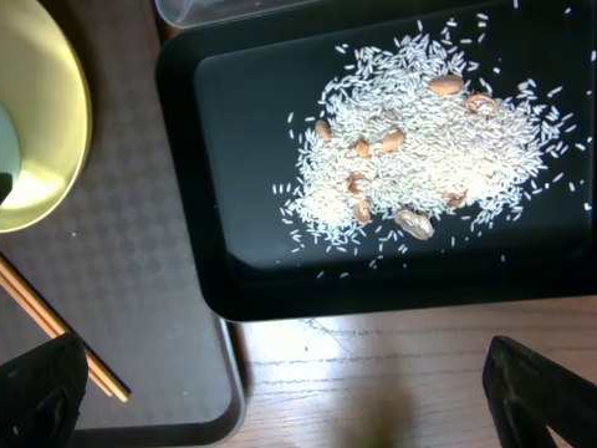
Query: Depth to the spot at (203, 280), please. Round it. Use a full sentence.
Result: The photo places the spot at (203, 280) at a depth of 28 centimeters.
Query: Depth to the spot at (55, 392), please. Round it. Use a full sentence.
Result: The photo places the spot at (55, 392) at a depth of 8 centimeters.
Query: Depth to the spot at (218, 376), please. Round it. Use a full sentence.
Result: The photo places the spot at (218, 376) at a depth of 33 centimeters.
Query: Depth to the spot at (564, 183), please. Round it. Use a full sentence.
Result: The photo places the spot at (564, 183) at a depth of 27 centimeters.
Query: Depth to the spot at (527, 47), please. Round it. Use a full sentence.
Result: The photo places the spot at (527, 47) at a depth of 25 centimeters.
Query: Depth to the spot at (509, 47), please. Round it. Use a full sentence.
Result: The photo places the spot at (509, 47) at a depth of 25 centimeters.
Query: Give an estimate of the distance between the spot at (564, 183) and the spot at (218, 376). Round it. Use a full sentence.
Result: distance from the spot at (564, 183) to the spot at (218, 376) is roughly 29 centimeters
